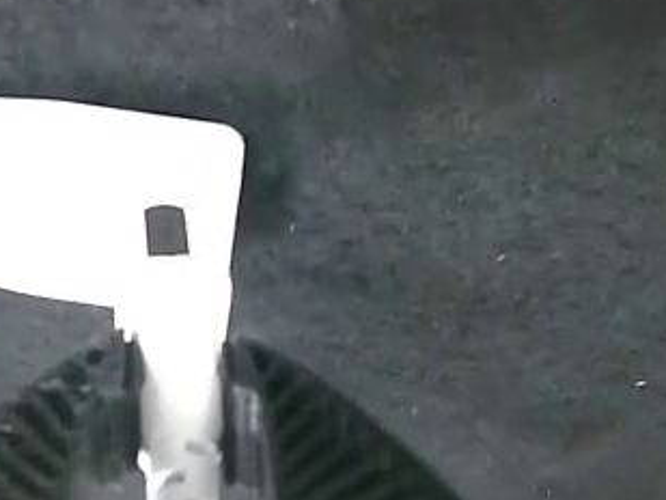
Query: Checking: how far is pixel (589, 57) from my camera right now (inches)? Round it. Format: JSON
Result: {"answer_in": 6}
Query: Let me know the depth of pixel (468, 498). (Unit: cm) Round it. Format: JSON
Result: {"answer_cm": 24}
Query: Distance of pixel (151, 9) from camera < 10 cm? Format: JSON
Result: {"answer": false}
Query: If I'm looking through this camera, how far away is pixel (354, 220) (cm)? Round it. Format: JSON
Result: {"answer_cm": 18}
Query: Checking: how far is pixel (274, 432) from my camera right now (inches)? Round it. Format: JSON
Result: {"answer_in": 4}
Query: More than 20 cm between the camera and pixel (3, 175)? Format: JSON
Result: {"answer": false}
